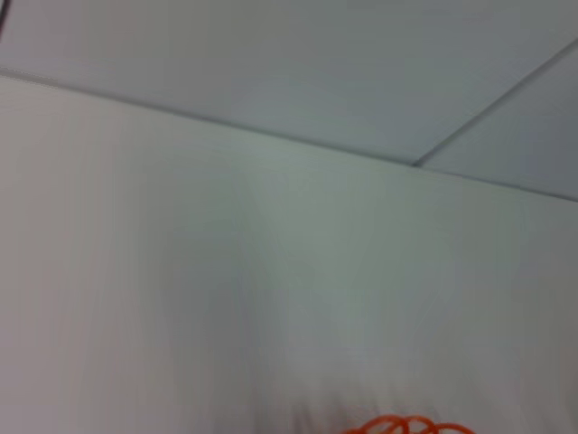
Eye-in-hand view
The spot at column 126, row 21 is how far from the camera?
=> 315 millimetres
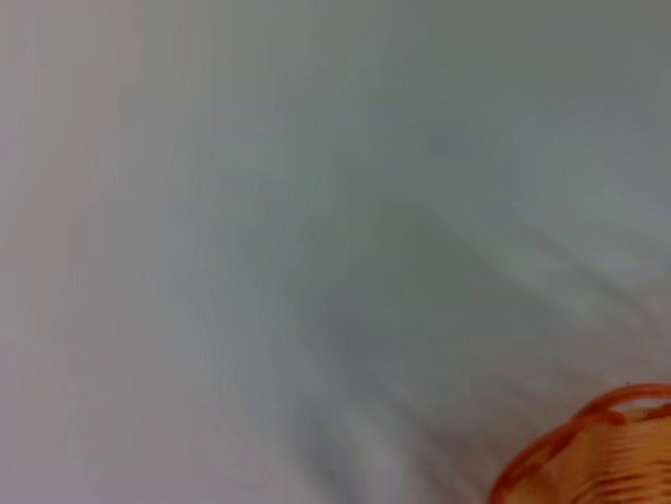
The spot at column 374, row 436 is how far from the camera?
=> 204 millimetres
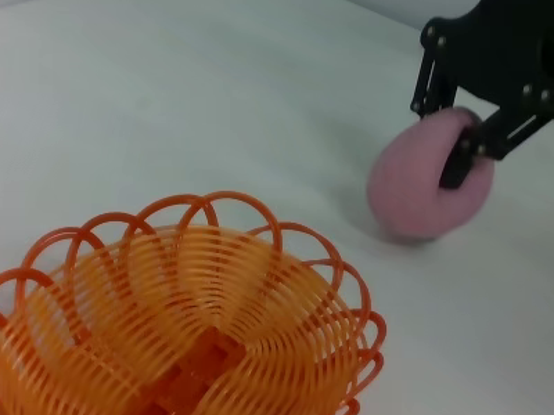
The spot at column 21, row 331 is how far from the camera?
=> 281 millimetres
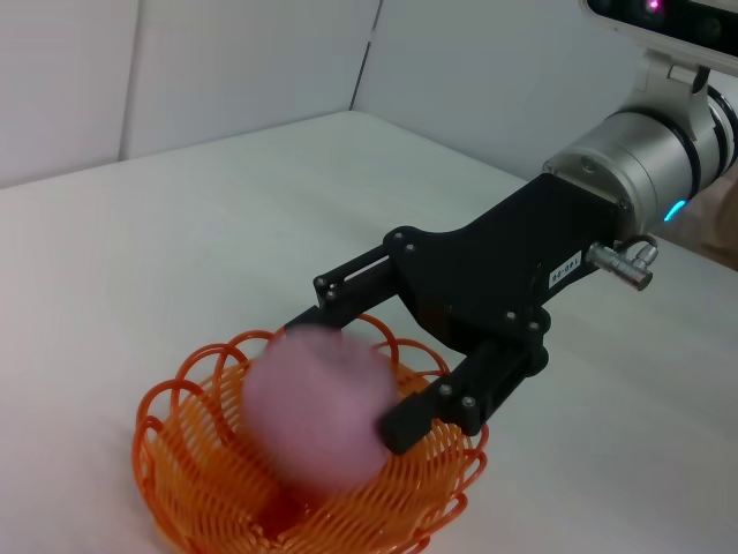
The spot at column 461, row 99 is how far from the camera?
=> 807 millimetres
